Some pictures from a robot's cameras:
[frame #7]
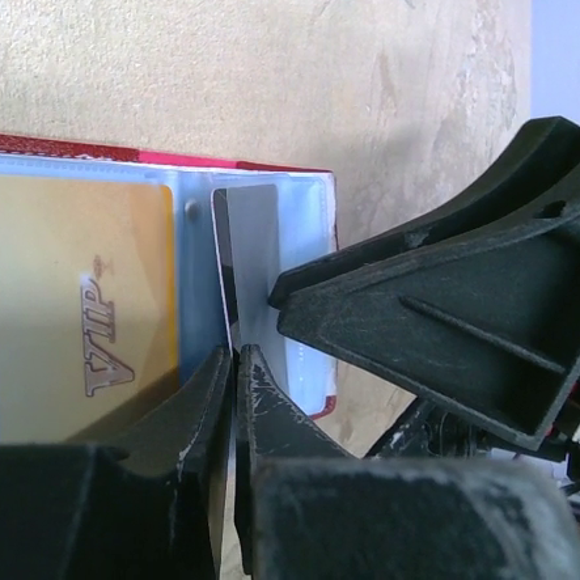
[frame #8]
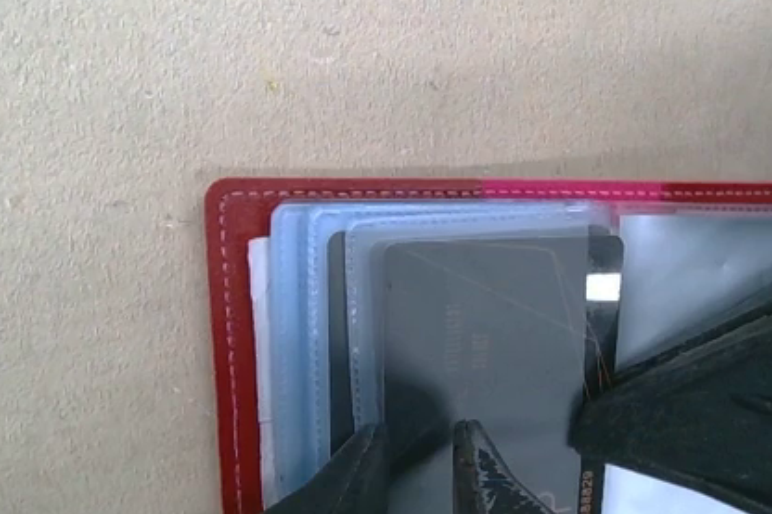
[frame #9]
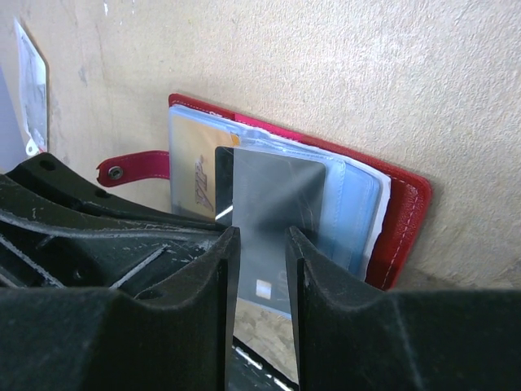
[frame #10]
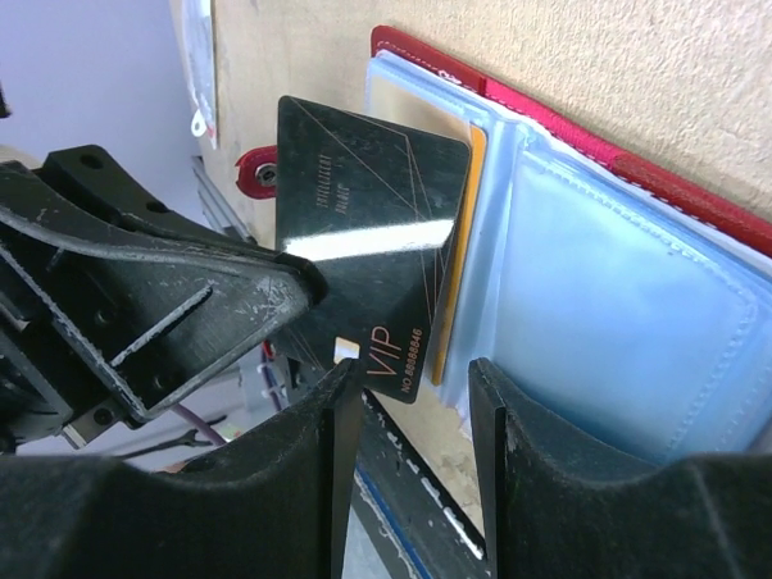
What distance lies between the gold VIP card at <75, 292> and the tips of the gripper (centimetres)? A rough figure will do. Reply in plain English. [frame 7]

5 centimetres, roughly.

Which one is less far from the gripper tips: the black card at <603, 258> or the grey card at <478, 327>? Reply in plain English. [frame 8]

The grey card is nearest.

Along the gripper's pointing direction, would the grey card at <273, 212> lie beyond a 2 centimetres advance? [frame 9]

nope

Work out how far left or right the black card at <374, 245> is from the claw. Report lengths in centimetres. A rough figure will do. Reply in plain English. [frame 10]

Approximately 1 centimetre to the left.

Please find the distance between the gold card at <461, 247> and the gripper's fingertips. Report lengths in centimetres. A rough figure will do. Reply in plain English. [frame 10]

About 4 centimetres from the gold card at <461, 247>.

